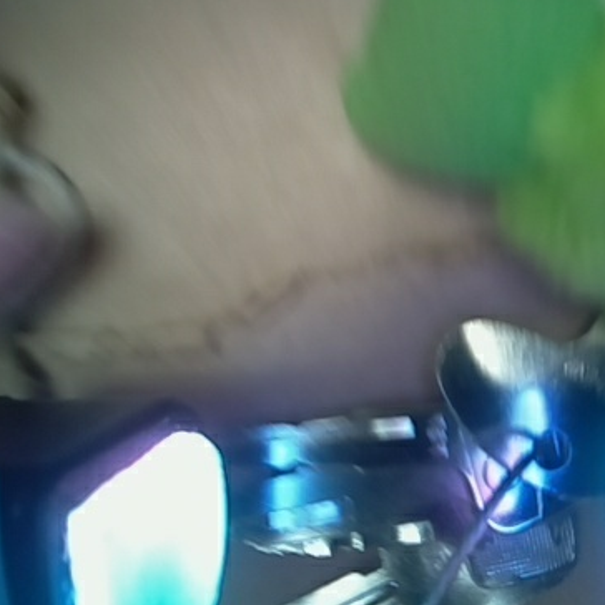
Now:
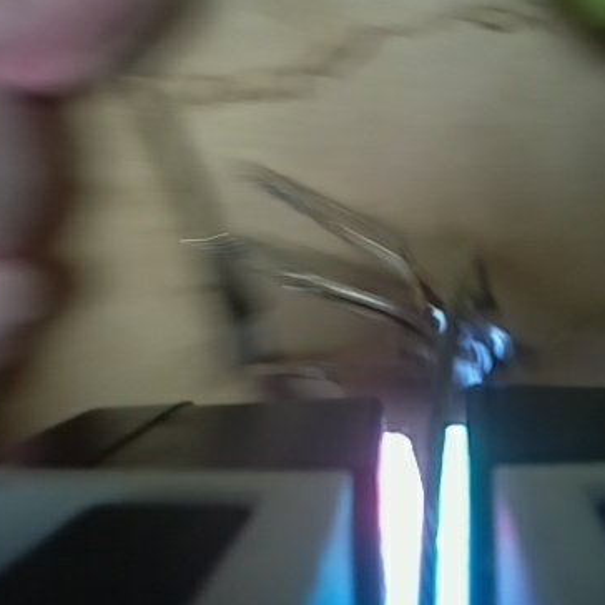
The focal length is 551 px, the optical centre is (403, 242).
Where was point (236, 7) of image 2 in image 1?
[149, 247]
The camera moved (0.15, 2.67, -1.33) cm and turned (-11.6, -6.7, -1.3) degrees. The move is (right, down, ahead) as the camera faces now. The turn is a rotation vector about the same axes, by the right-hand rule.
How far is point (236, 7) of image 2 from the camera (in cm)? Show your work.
Match in image 1: (149, 247)
Lens distortion: small
Corrected for the turn = (149, 247) rotated by (11.6, 6.7, 1.3) degrees = (221, 131)
Disparity in y = 131 - 7 = 124 px
Pixels from centre = 131 - 242 = -111 px
Depth = (focal length * move down - pixels from centre * move ahead) / disparity = (551 * 2.67 - (-111) * (-1.33)) / 124 = (1471.17 - 147.63) / 124 = 1323.54 / 124 = 10.7 cm
